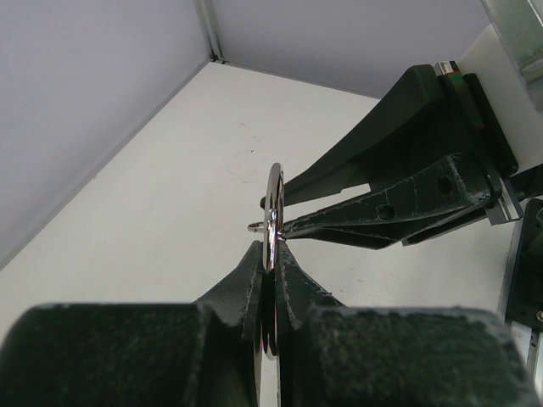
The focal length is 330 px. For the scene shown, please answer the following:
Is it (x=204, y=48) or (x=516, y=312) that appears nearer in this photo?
(x=516, y=312)

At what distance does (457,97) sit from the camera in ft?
0.476

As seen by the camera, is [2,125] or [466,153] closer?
[466,153]

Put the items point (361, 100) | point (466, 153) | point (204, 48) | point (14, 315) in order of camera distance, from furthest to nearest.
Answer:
point (204, 48) > point (361, 100) > point (14, 315) > point (466, 153)

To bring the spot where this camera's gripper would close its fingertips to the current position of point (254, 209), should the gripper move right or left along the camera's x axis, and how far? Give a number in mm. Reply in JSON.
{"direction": "left", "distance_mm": 29}

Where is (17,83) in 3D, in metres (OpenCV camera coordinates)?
(-0.395, -0.192, 0.511)

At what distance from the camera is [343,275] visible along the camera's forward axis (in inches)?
18.62

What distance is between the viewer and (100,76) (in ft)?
2.048

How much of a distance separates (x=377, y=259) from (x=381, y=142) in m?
0.341

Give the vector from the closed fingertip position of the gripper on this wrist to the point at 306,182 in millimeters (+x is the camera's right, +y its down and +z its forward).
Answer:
(21, -32, 50)

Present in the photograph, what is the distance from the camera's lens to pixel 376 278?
1.524 feet

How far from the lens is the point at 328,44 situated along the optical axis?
27.66 inches

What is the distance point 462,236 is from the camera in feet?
1.585

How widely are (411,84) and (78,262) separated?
1.853 ft

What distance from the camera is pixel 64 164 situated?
2.029 feet

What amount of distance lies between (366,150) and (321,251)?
13.23 inches

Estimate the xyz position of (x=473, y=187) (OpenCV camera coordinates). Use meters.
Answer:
(0.082, -0.008, 0.134)

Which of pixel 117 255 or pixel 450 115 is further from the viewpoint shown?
pixel 117 255

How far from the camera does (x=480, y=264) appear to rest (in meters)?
0.458

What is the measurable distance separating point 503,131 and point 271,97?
0.617 metres

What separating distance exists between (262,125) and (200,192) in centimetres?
19.3

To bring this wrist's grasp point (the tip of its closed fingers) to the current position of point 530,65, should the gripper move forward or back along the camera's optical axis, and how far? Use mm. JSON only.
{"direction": "back", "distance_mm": 38}

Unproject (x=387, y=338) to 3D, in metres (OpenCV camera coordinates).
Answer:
(0.011, 0.013, 0.032)

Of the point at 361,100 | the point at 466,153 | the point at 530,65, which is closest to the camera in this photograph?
the point at 530,65

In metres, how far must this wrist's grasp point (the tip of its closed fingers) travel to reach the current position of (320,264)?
0.351

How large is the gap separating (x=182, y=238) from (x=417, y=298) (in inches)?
14.20

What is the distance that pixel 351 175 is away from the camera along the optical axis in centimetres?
20.3
